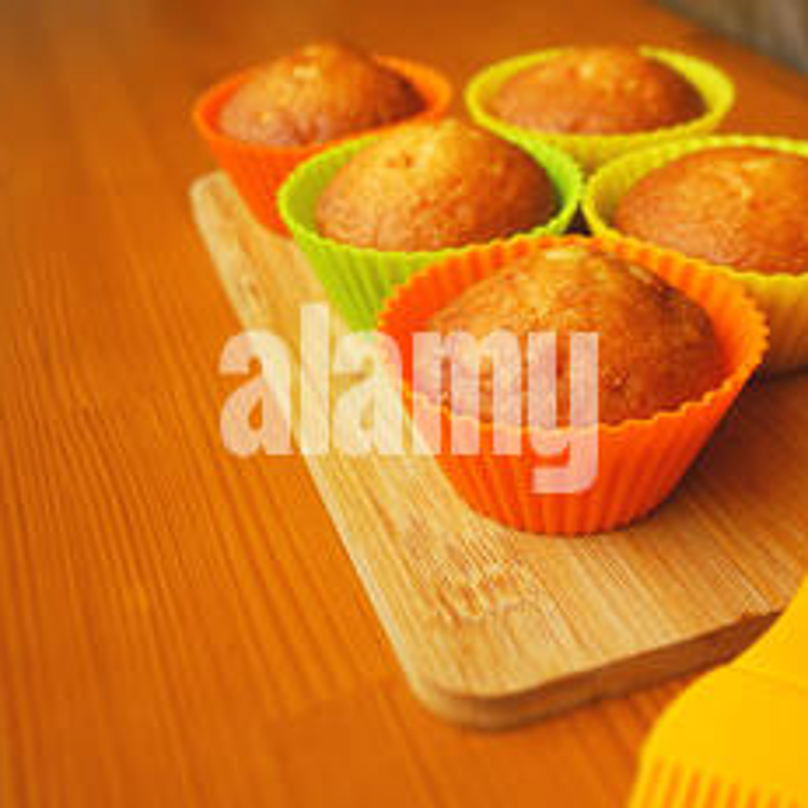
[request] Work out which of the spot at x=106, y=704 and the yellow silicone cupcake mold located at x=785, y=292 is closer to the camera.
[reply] spot at x=106, y=704
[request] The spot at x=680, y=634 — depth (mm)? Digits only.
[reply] 236
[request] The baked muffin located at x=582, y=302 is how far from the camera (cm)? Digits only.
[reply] 25.9
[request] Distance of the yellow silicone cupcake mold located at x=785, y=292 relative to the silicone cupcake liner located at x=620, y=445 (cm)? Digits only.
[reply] 6.9
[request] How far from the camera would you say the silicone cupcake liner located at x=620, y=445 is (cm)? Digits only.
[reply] 23.8
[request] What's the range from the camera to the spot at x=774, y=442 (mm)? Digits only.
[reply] 281
